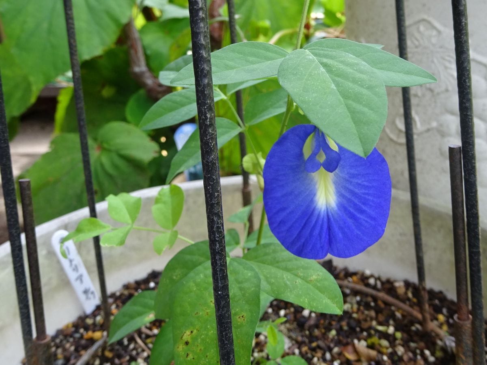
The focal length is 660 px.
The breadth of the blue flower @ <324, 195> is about 4 centimeters.
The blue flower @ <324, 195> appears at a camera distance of 23 centimeters.
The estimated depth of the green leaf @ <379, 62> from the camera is 21 centimeters.
